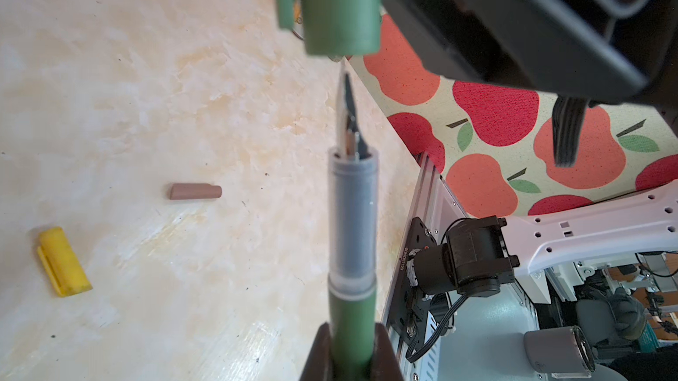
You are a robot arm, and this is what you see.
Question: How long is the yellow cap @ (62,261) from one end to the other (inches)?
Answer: 1.6 inches

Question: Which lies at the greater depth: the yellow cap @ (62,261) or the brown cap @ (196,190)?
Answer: the brown cap

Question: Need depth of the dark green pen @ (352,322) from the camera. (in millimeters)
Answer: 70 millimeters

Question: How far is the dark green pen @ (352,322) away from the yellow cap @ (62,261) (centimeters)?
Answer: 20.5 centimeters

